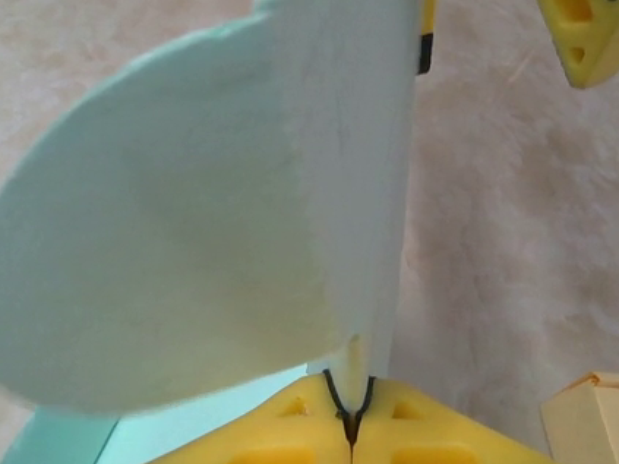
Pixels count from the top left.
> Who is nearer to the camera, the surface at (59, 454) or the surface at (91, 70)?
the surface at (59, 454)
> what depth is the surface at (84, 18) at
Give it in cm.
about 35.9 cm
> the depth at the surface at (518, 420) (cm)?
about 29.5 cm
